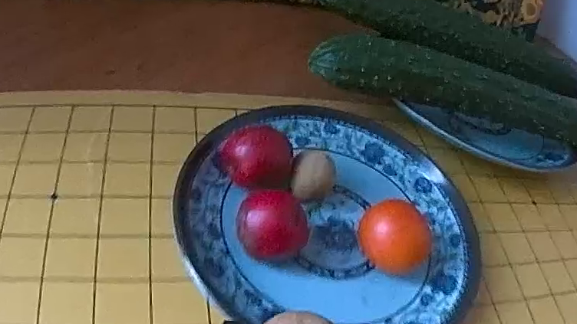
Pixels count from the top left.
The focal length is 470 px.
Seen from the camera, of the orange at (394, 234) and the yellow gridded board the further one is the orange.
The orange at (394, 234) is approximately 0.030m in width.
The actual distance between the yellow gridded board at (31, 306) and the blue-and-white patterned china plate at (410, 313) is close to 0.163m.
